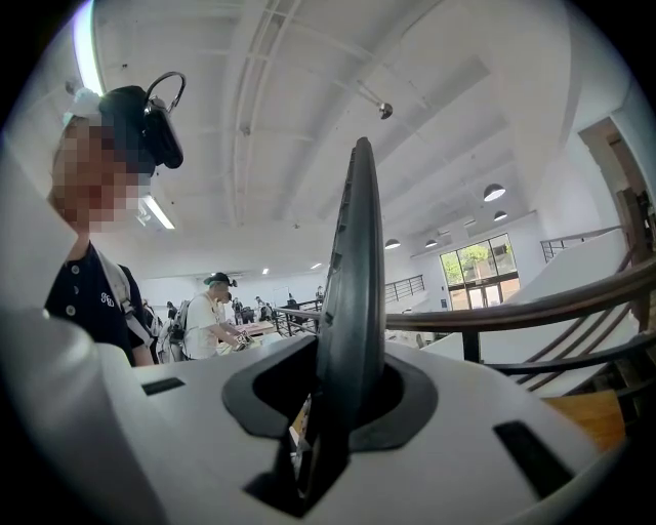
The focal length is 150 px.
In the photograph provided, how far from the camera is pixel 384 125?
7.049 feet

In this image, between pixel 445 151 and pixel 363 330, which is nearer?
pixel 363 330

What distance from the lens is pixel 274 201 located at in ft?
11.45

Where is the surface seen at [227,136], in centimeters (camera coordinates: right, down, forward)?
(-152.7, -178.9, 162.7)

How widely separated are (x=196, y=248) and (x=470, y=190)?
8161mm

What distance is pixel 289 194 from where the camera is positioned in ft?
11.19

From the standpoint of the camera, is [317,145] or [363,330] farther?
[317,145]

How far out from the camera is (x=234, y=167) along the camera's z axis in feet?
7.12

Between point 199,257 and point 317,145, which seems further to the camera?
point 199,257

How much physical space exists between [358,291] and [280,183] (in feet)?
11.59

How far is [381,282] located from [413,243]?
6805 mm

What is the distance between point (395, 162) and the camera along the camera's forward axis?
9.990 feet

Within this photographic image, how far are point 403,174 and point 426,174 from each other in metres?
0.71

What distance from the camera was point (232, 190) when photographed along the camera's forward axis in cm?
265.5

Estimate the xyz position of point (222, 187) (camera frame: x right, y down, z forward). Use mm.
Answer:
(-2148, -1438, 2503)

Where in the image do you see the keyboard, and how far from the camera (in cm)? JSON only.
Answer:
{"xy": [353, 298], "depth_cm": 7.9}

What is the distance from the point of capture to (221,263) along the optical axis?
3.85m

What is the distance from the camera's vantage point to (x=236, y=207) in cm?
318.0

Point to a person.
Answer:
(210, 318)
